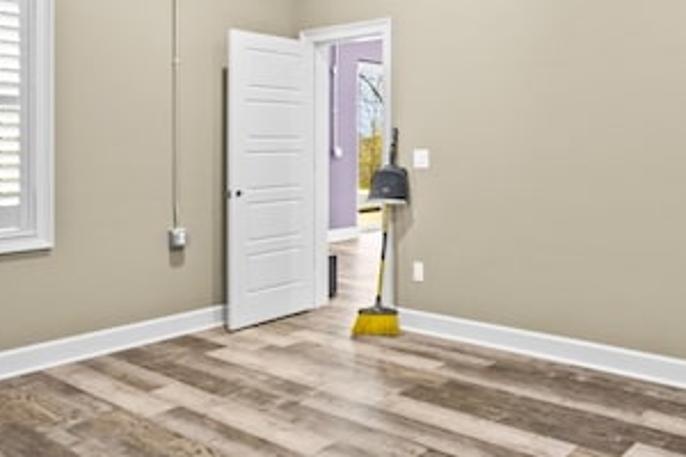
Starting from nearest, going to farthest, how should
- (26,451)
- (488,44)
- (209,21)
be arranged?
(26,451)
(488,44)
(209,21)

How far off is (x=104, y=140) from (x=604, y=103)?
2.96 meters

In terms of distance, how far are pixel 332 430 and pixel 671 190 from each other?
6.56 feet

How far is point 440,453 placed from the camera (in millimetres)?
2944

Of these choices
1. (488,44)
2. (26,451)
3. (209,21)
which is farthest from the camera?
(209,21)

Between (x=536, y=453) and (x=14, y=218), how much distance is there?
9.95 ft

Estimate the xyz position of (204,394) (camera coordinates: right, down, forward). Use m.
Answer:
(-0.65, 0.80, 3.82)

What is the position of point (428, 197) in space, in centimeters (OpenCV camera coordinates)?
(58, -21, 461)

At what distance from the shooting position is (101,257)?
15.0 feet

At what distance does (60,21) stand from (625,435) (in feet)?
12.2

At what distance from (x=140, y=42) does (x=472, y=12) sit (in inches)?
82.1

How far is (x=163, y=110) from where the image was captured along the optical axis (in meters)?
4.74

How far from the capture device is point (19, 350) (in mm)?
4317

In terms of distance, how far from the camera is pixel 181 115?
484 centimetres

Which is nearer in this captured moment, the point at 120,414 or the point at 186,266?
the point at 120,414

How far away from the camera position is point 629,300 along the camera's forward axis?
3.60 m

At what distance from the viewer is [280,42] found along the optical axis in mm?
5074

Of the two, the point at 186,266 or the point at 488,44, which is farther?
the point at 186,266

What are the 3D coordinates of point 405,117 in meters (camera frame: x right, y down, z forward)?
(0.43, -0.75, 4.69)

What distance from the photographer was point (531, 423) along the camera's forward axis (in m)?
3.15

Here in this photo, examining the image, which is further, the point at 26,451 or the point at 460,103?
the point at 460,103

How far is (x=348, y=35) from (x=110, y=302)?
91.5 inches

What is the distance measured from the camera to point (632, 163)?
3.51 meters
